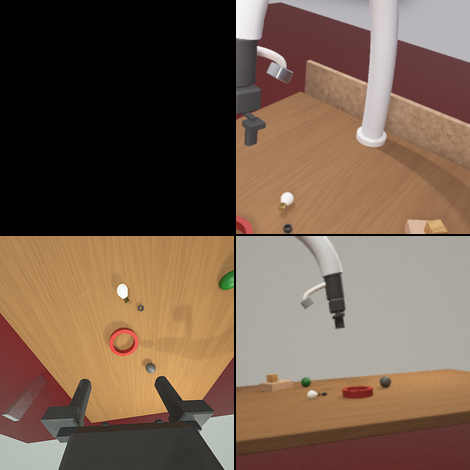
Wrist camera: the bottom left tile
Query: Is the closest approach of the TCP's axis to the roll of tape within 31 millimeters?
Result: No.
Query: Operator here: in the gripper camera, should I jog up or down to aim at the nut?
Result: Up.
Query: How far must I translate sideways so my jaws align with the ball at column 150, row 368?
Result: 136 millimeters to the right.
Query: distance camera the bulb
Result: ~215 millimeters.
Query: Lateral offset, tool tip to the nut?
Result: 75 millimeters to the right.
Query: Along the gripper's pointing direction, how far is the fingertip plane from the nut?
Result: ~209 millimeters.
